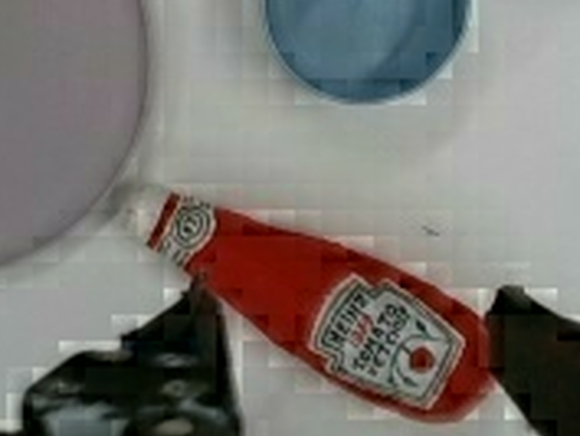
Q: Checking: how far is point (122, 421) from my camera right now?
A: 112 millimetres
Q: I want to know how far point (280, 168) is from the camera.
A: 590 millimetres
Q: How far does the camera sit from the ketchup bottle located at (316, 306)?
A: 550 millimetres
Q: How far does the camera sit from point (476, 349)?
A: 553 millimetres
Q: Work out how far point (489, 24) is from the camera's viewpoint.
A: 606 millimetres
Q: What distance separates point (417, 362) from the camera?
A: 552 millimetres
Q: I'd like the distance from the camera to point (175, 283).
A: 582 millimetres
Q: Is point (37, 37) less than 220 millimetres out from the lens?
A: No
